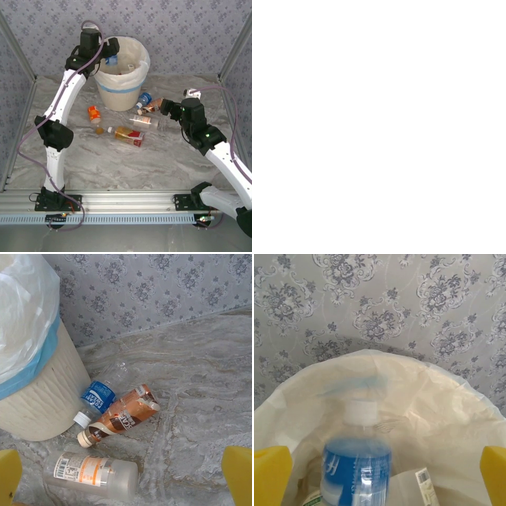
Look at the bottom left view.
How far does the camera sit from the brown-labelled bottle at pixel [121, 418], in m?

Approximately 0.364 m.

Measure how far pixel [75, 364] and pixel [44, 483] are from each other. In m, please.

Approximately 0.230 m.

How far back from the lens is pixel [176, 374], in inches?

Approximately 17.8 in.

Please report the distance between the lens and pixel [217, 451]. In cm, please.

Approximately 34.0 cm.

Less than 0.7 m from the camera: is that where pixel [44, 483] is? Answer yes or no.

Yes.

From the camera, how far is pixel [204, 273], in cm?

Approximately 48.2 cm.

